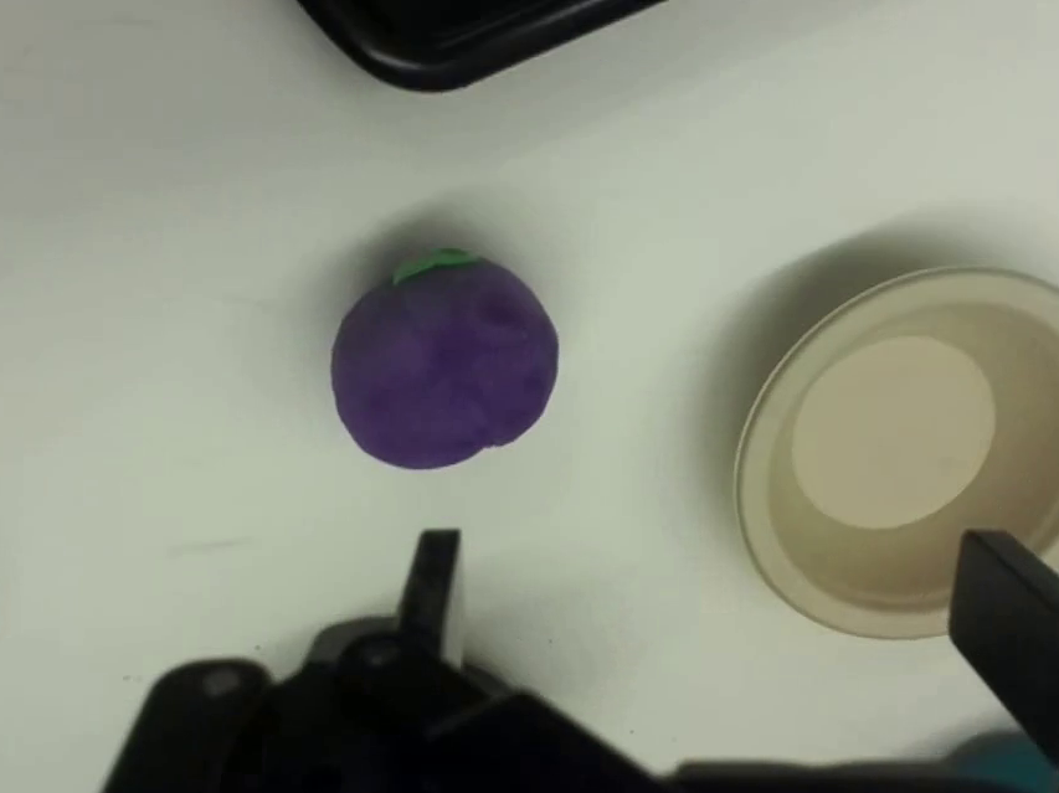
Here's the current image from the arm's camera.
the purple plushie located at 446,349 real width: 3.0 inches
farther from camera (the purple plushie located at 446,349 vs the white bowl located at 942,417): the white bowl
